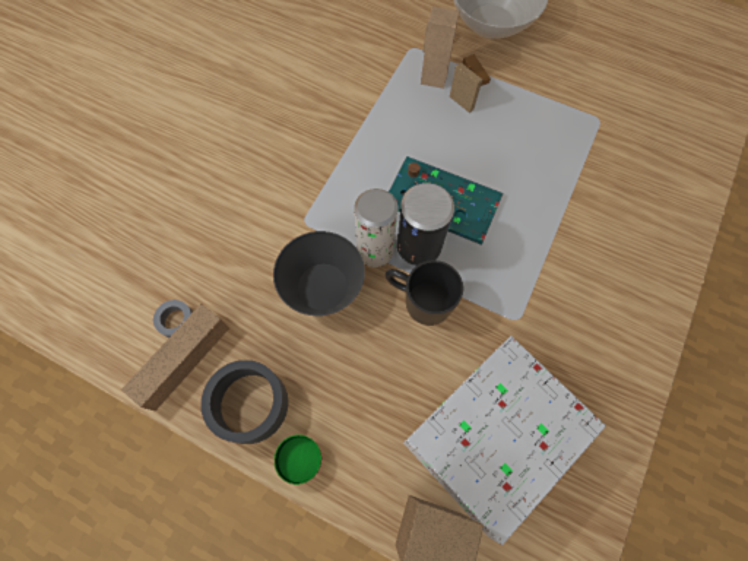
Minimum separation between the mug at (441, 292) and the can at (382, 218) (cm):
2.3 cm
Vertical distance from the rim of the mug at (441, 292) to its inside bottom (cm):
6.3 cm
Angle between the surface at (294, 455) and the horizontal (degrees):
0 deg
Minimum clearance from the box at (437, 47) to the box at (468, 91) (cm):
1.8 cm
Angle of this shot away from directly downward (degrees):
21 deg
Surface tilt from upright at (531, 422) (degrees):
90 deg
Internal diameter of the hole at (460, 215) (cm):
1.9 cm
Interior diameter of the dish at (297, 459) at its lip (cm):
5.4 cm
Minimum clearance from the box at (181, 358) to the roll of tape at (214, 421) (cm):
4.3 cm
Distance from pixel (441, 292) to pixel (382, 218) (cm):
16.4 cm
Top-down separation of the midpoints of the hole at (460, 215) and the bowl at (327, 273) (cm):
22.8 cm
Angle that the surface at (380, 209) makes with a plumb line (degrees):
90 deg
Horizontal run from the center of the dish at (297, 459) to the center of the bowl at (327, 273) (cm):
23.1 cm
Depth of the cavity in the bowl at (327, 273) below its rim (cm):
5.6 cm
